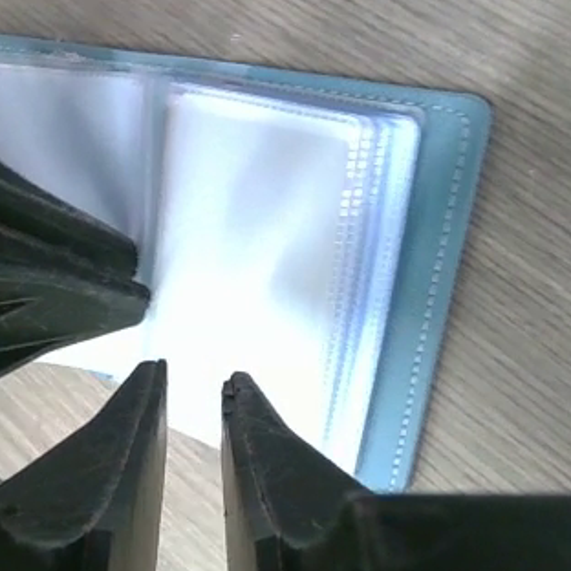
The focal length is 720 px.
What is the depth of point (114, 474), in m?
0.09
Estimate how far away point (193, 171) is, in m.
0.18
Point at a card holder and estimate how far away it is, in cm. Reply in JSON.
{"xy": [260, 185], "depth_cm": 17.2}
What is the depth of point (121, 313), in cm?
19.5
